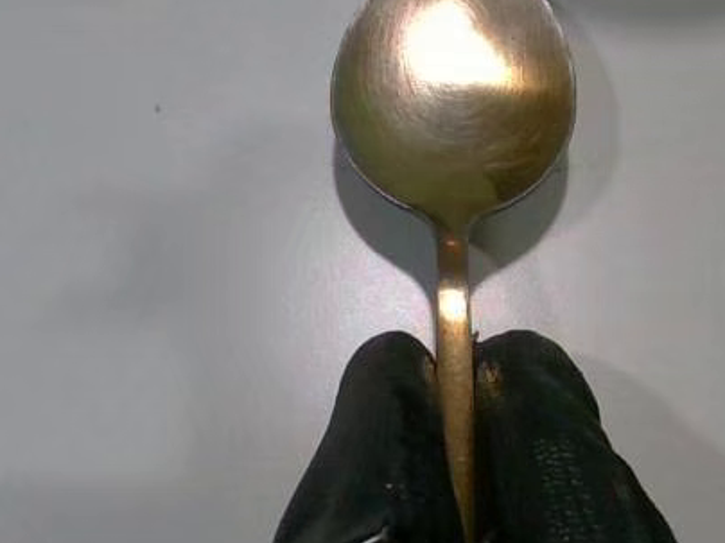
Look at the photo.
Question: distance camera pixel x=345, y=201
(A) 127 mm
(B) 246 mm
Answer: A

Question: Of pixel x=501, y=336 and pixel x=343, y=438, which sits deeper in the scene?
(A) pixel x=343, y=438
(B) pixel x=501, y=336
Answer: B

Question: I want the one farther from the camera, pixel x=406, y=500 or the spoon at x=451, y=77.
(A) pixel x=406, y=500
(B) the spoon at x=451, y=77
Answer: B

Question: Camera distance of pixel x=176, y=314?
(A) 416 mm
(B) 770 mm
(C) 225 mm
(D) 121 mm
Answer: D

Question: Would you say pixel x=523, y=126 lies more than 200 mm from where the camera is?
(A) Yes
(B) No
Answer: B

